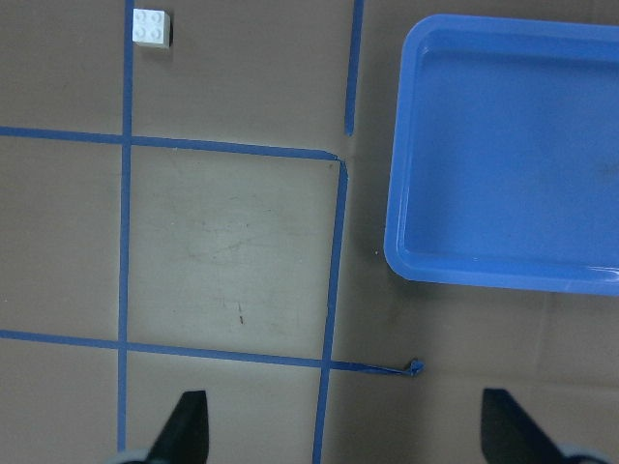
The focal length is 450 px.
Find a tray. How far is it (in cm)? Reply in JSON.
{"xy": [504, 188], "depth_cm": 47.1}
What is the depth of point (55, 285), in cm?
50.3
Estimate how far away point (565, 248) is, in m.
0.471
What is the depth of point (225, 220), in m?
0.482
